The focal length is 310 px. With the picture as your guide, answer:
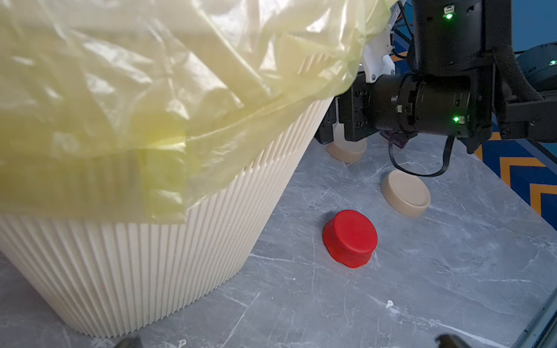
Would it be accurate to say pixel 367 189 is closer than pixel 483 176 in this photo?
Yes

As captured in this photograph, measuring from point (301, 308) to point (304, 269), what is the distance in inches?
1.78

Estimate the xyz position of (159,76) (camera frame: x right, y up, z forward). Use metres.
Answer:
(-0.028, 0.022, 0.075)

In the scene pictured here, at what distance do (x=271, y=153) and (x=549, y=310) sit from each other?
53.3 cm

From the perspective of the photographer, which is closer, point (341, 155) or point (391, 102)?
point (391, 102)

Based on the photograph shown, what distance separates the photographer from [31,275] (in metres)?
0.18

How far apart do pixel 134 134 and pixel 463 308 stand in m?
0.47

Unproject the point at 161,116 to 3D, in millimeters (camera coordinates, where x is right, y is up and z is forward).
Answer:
(-30, 14, 81)

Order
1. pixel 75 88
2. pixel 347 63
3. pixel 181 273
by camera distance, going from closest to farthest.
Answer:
pixel 75 88 → pixel 347 63 → pixel 181 273

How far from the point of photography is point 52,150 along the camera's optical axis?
0.07 m

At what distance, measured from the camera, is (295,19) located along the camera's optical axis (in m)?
0.09

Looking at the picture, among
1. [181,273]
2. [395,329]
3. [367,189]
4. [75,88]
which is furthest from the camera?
[367,189]

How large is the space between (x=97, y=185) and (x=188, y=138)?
0.03 metres

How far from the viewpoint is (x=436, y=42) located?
0.25 meters

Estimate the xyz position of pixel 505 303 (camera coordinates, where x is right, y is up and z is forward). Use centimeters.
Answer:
(33.2, -17.7, 42.7)

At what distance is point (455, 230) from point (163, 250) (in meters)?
0.47

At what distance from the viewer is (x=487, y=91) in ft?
0.83

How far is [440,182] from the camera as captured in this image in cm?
56.5

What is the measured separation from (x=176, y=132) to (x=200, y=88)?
0.01m

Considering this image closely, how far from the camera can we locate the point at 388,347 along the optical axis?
338mm

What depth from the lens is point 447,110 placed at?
0.28 meters

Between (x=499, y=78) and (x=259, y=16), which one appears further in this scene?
(x=499, y=78)

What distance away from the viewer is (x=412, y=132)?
0.32 metres
